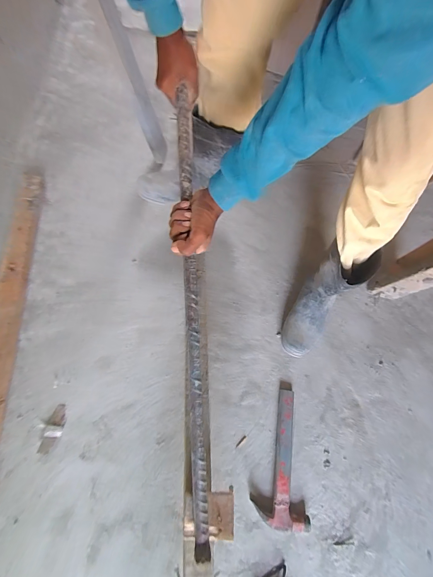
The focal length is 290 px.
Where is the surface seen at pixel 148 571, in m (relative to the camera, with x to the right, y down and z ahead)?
(-0.135, 0.563, 0.579)

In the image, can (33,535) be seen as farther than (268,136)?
Yes

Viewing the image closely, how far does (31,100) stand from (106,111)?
24.7 cm

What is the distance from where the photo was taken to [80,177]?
3.099 ft

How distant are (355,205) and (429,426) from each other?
1.944ft

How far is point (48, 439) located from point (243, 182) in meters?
0.673

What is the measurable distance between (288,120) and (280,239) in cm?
56.8

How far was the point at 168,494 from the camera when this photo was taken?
63.2 centimetres

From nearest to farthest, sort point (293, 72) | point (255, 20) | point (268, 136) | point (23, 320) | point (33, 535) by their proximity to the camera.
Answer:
point (293, 72) < point (268, 136) < point (255, 20) < point (33, 535) < point (23, 320)

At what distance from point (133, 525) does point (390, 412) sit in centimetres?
64.0

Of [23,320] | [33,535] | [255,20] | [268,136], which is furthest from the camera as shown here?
[23,320]

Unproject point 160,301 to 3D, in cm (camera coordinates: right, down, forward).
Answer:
(-15.3, 3.6, 79.4)

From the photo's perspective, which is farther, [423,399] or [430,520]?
[423,399]

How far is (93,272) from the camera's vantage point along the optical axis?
82.9 cm

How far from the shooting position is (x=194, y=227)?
17.27 inches

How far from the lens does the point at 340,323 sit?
79.9 centimetres

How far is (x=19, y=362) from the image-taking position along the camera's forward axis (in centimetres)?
70.0

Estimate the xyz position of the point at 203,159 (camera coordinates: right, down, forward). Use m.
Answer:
(-0.029, -0.299, 0.677)

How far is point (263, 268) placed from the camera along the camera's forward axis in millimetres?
865

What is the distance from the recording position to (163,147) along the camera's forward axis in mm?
963

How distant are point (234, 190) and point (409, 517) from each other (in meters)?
0.782

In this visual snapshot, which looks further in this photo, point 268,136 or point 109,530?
point 109,530

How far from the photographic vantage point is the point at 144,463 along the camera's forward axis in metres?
0.648
